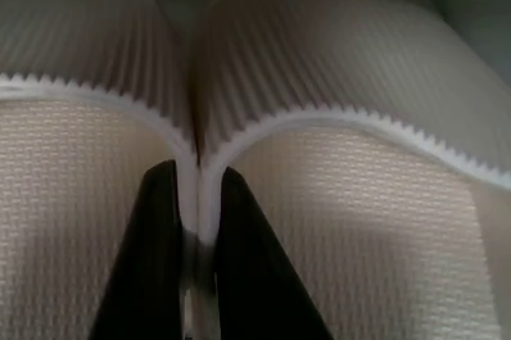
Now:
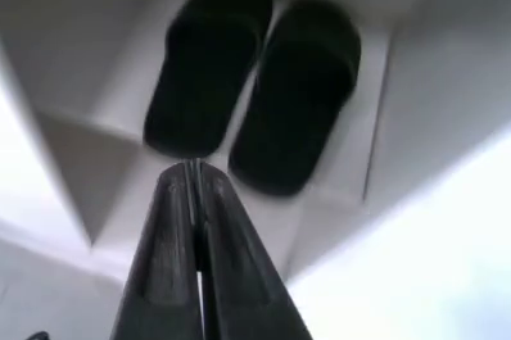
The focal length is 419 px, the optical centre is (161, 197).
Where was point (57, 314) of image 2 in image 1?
out of view
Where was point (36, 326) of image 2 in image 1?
out of view
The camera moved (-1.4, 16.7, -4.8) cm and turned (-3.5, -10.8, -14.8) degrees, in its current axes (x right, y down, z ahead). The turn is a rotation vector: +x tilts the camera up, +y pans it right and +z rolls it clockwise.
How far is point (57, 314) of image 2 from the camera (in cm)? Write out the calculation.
Match in image 1: out of view, so can't triangulate
Depth ≈ 75.8 cm
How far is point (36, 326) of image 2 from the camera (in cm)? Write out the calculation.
Match in image 1: out of view, so can't triangulate
Depth ≈ 75.3 cm
